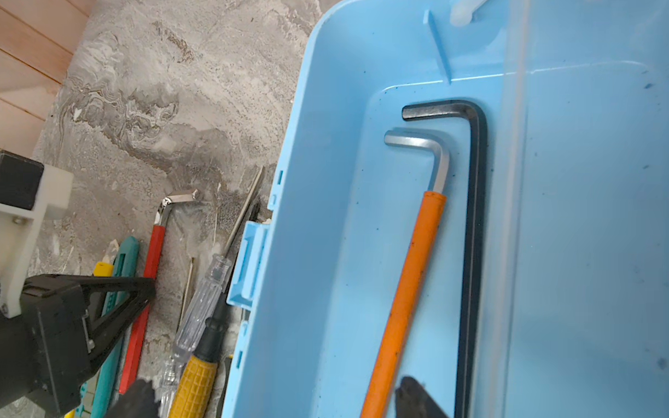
**Distance of the spot at pixel column 547, row 210 from the lens? No need to be exact.**
192 mm

**How far is the spot at pixel column 599, row 383 located from the spot at pixel column 607, row 394? No need to be exact.**
4 mm

**Find the distance between the spot at pixel column 607, row 394 and the camera. No need to be exact.**
168 mm

**Please identify which of the spot at pixel column 149, row 230 and the spot at pixel column 582, row 297 is nearest the camera.**
the spot at pixel column 582, row 297

**Which of these is closer to the viewer: the spot at pixel column 67, row 349 or the spot at pixel column 599, row 383?**
the spot at pixel column 599, row 383

